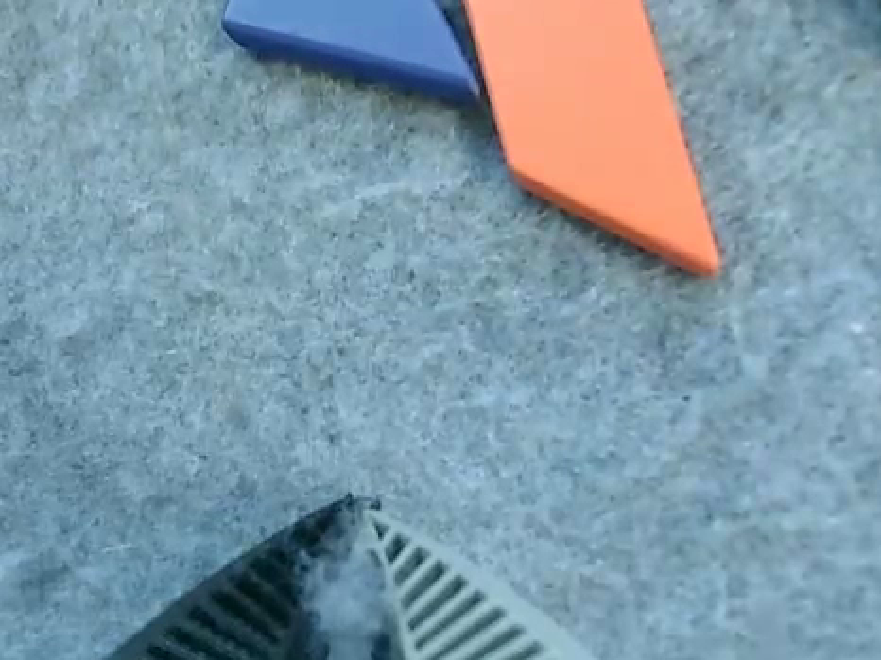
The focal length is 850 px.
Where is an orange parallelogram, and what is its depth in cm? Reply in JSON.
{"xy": [571, 67], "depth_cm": 12.8}
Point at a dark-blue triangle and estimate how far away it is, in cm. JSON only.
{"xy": [341, 2], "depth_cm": 13.8}
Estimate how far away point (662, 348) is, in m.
0.130
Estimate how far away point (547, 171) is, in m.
0.128
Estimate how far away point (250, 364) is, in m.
0.149
